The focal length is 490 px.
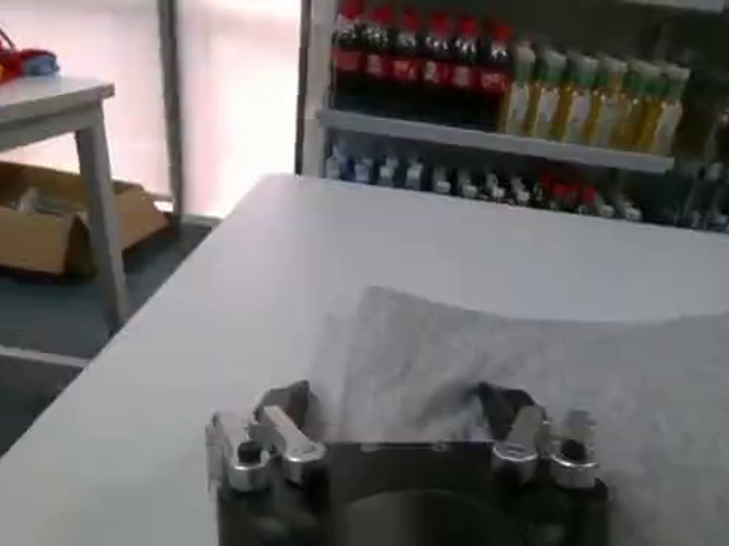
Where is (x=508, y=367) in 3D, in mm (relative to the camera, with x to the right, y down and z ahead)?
(77, 50, 260)

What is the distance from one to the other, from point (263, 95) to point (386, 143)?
0.69 m

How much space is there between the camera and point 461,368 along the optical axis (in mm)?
251

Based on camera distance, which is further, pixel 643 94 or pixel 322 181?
pixel 643 94

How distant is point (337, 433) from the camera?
0.21 metres

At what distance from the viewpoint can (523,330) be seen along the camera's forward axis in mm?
295

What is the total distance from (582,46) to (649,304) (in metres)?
1.36

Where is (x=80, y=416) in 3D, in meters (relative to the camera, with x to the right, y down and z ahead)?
(-0.120, 0.060, 0.205)

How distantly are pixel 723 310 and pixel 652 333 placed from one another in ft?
0.29

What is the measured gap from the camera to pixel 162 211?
7.012ft

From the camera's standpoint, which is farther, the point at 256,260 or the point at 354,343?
the point at 256,260

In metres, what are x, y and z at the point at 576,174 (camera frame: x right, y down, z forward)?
(0.615, -0.286, 1.416)

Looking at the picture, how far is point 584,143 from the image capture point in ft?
4.04

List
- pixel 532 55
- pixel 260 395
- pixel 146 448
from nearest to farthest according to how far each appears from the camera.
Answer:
1. pixel 146 448
2. pixel 260 395
3. pixel 532 55

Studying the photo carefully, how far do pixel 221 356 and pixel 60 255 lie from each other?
1.71m

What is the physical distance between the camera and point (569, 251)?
0.42m

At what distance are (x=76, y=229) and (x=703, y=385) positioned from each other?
1856 millimetres

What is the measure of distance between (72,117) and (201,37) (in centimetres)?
116.1

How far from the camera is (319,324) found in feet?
0.94

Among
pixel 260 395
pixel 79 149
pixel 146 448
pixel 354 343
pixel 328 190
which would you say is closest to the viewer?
pixel 146 448

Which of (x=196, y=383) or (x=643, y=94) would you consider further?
(x=643, y=94)

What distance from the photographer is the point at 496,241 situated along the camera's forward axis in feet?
1.40

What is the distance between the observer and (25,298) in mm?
1620
